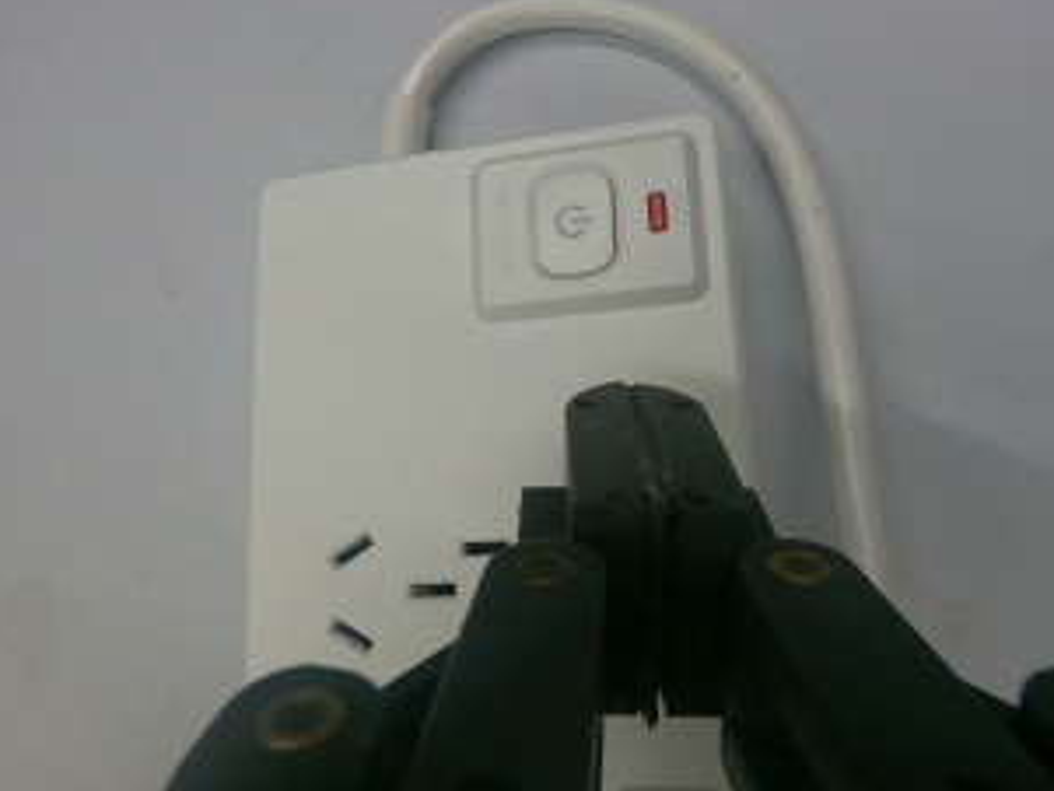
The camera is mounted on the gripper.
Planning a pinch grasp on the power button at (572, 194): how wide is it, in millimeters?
13 millimeters.
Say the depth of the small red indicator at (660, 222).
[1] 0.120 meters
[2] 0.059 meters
[1] 0.120 meters
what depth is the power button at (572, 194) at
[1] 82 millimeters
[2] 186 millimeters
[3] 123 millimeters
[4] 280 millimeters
[3] 123 millimeters
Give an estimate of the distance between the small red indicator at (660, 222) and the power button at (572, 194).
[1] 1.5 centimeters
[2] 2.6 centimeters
[1] 1.5 centimeters
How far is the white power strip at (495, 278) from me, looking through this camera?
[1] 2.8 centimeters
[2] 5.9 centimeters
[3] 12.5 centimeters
[3] 12.5 centimeters
